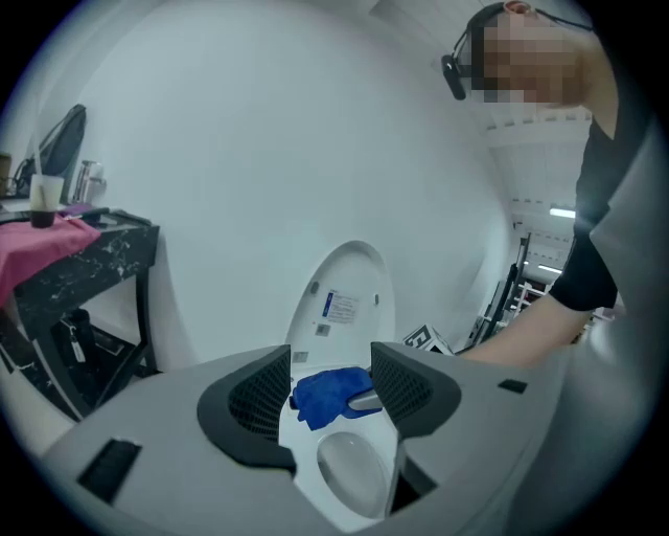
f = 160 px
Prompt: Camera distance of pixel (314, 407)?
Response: 9 inches

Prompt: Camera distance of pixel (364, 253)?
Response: 21 inches

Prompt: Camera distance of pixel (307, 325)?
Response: 19 inches

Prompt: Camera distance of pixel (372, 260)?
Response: 22 inches

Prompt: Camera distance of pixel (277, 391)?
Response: 4 inches

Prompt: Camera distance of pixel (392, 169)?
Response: 22 inches

